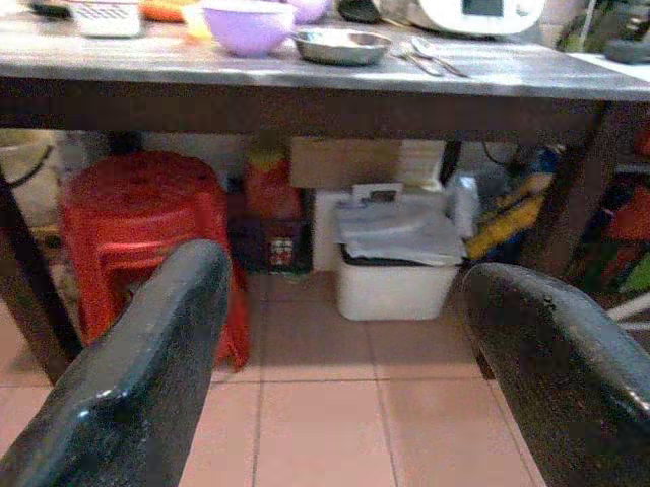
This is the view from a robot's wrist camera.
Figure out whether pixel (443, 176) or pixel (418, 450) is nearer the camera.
Pixel (418, 450)
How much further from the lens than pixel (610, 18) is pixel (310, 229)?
Around 0.331 m
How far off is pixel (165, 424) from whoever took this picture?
Around 0.065 m
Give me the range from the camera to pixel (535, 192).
Around 1.039 m
